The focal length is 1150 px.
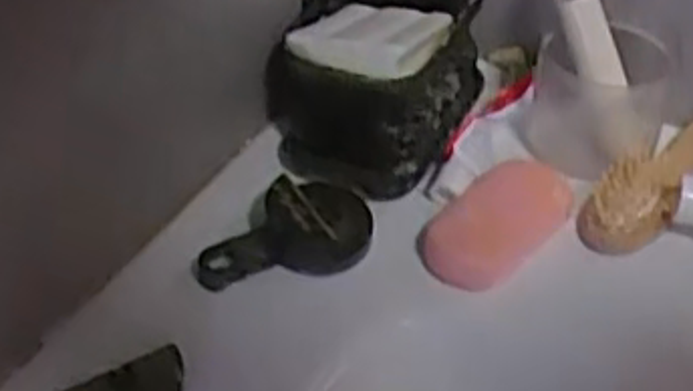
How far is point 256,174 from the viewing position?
2.068 ft

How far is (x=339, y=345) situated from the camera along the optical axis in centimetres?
57.1

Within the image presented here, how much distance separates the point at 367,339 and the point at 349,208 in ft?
0.234

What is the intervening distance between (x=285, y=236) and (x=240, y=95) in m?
0.183

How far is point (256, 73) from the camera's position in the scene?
0.725m

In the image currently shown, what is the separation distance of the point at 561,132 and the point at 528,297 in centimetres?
12.3

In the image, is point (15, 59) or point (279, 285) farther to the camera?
point (15, 59)

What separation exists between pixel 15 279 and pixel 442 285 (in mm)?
212

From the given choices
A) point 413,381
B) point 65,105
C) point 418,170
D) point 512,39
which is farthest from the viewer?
point 65,105

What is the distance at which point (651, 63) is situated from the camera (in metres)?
0.665

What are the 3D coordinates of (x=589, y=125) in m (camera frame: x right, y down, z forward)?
(0.138, -0.040, 0.661)

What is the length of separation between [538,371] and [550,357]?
0.41 inches

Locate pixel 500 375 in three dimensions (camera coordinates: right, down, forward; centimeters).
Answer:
(7.3, 8.6, 55.8)

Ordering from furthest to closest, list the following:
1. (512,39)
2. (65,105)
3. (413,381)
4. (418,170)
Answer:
(65,105), (512,39), (418,170), (413,381)

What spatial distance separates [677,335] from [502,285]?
8.8 cm

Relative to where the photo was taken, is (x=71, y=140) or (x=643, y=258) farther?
(x=71, y=140)

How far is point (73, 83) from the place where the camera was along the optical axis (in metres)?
0.778

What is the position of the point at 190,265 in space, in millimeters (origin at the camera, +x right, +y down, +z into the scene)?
(-79, 35, 583)

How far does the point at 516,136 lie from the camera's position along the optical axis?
656 millimetres

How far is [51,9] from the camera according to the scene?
2.411 ft

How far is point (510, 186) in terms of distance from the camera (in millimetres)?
613

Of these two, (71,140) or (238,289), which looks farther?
(71,140)

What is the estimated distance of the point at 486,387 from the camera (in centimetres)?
55.1
